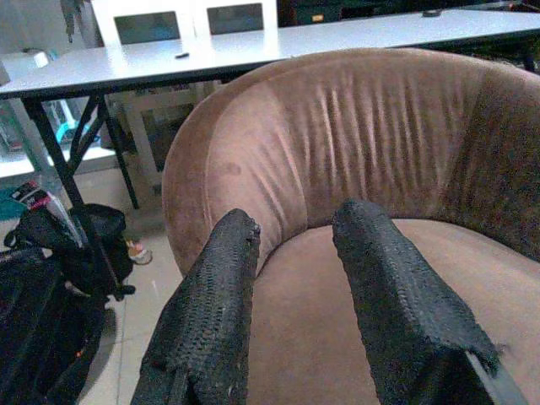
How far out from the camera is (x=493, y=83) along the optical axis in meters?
0.719

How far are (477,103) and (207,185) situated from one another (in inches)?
23.21

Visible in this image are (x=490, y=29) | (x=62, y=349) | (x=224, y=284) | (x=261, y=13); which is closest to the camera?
(x=224, y=284)

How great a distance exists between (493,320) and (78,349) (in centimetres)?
97.2

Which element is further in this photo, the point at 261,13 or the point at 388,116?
the point at 261,13

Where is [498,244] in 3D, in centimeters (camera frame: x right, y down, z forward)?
(48.5, 9.0, 73.7)

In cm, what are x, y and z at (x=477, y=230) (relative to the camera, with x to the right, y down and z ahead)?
(46.3, 6.5, 77.7)

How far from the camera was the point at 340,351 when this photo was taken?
51.8 cm

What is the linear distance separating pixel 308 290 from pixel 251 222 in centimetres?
55.3

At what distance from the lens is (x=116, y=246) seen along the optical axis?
117.9 cm

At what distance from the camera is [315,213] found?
2.630 feet

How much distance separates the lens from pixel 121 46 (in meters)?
1.304

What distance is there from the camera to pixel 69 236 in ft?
3.599

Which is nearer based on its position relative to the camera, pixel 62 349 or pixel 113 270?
pixel 62 349

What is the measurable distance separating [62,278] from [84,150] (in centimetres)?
38.9

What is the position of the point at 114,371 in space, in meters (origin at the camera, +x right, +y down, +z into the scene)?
(-0.440, 0.471, 0.954)

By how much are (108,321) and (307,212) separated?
0.762 metres

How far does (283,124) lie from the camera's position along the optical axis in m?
0.730

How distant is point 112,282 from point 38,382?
1.249 ft

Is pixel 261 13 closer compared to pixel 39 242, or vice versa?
pixel 39 242

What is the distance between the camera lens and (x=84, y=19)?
1381 millimetres

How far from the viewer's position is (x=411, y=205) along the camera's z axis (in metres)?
0.810

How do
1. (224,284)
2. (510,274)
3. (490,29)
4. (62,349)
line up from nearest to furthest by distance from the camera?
1. (224,284)
2. (510,274)
3. (62,349)
4. (490,29)
